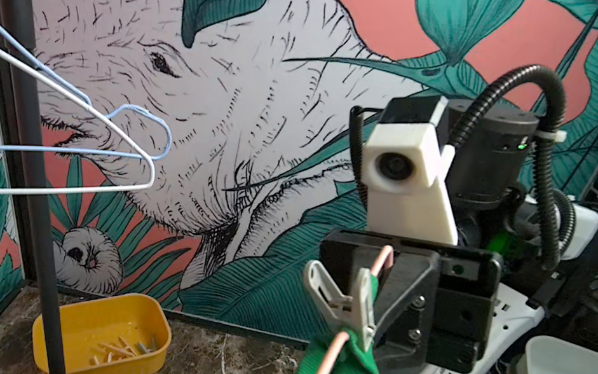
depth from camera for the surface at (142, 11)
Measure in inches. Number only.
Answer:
27.7
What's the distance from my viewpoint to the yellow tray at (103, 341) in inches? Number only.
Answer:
29.2
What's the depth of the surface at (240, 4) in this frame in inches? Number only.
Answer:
27.7
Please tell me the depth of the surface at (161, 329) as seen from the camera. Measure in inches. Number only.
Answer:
29.9
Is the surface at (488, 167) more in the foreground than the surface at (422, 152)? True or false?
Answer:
False
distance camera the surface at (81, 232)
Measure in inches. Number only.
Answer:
34.3
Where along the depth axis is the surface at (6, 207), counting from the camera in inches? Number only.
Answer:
31.6
